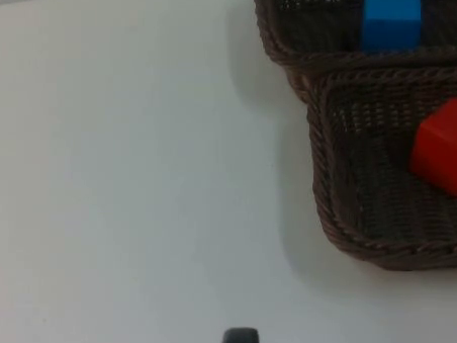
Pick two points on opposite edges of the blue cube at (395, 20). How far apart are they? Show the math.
Actual size ≈ 5.1 cm
Endpoints: (363, 20), (421, 20)
Size in the image = 421 - 363 = 58 px
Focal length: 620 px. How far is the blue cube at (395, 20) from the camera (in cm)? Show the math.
Distance = focal length × actual size / size in the image = 620 × 5.1 / 58 = 54.5 cm
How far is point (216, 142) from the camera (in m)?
0.560
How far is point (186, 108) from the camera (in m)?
0.590
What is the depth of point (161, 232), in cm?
49.5
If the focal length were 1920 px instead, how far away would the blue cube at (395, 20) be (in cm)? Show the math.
Distance = focal length × actual size / size in the image = 1920 × 5.1 / 58 = 168.8 cm
